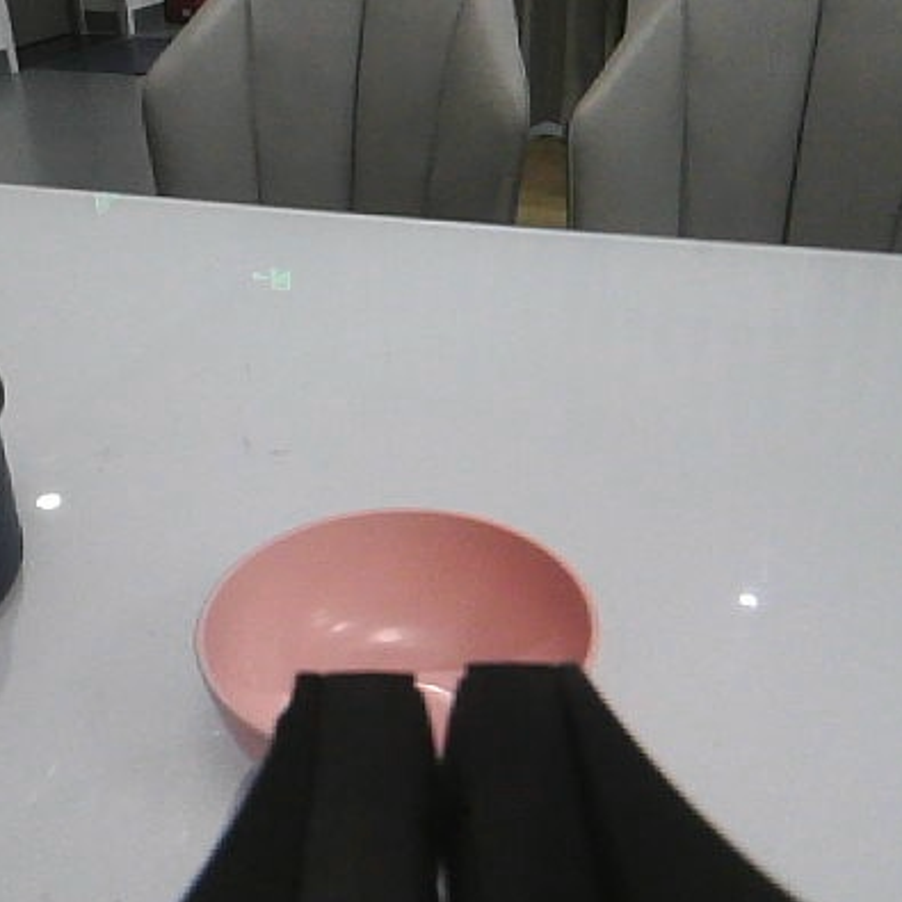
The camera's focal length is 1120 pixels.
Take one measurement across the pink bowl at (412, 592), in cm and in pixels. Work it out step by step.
Actual size ~ 13.5 cm
Edges: (196, 642), (592, 611)
Apparent size = sqrt((592 - 196)**2 + (642 - 611)**2) = 397 px
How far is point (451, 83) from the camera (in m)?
1.331
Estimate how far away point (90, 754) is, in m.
0.408
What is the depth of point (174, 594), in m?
0.488
